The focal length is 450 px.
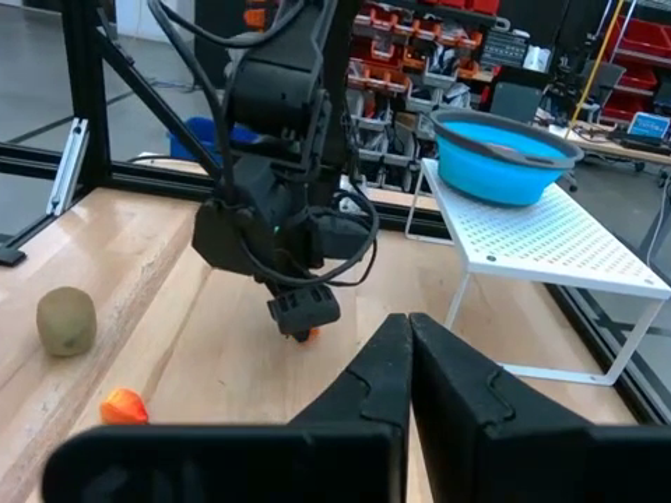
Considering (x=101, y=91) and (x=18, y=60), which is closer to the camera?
(x=101, y=91)

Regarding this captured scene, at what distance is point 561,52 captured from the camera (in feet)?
11.807

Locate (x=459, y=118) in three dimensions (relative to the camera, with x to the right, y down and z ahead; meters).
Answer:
(0.181, -0.194, 0.650)

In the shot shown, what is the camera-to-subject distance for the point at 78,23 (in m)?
0.624

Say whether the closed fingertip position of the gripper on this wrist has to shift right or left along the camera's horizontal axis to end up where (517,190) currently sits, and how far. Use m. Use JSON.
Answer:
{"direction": "right", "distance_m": 0.203}

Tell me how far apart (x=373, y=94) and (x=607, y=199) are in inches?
103.35

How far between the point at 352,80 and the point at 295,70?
6.335ft

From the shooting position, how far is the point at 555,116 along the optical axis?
2.429 meters

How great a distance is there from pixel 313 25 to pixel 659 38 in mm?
4918

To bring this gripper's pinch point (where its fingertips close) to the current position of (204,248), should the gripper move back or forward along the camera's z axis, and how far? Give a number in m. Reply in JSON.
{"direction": "forward", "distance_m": 0.233}

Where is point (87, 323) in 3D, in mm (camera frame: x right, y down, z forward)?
(-229, 67, 430)

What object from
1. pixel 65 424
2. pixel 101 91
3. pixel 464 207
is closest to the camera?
pixel 65 424

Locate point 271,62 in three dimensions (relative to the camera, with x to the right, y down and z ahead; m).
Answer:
(-0.049, -0.147, 0.355)

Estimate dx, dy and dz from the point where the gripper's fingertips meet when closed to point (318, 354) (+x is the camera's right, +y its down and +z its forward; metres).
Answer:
(-0.035, 0.090, 0.375)

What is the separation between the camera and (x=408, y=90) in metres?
2.152

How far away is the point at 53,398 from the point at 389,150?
2.071 metres

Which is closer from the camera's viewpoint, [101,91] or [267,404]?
[267,404]

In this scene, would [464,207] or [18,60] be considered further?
[18,60]

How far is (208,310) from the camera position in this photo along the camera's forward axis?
1.694 ft

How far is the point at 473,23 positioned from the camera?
2029 millimetres

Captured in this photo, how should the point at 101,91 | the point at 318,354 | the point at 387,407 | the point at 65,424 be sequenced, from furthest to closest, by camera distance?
the point at 101,91 → the point at 318,354 → the point at 65,424 → the point at 387,407

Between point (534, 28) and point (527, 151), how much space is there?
12.944ft

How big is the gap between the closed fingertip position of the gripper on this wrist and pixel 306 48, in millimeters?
315

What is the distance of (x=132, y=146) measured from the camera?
284.8 centimetres

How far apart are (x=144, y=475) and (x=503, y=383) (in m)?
0.052

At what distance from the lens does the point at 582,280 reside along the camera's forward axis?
0.433 metres

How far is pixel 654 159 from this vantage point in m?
2.161
